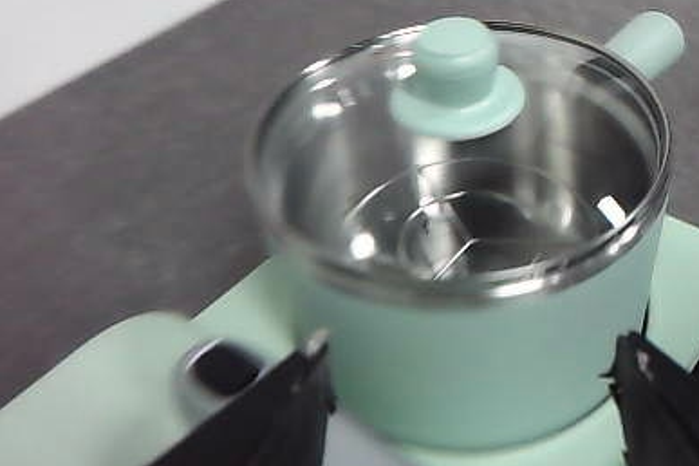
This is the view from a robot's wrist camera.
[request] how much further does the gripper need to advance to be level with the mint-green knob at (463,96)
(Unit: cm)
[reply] Approx. 17 cm.
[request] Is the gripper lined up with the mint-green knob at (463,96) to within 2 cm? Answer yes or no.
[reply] Yes
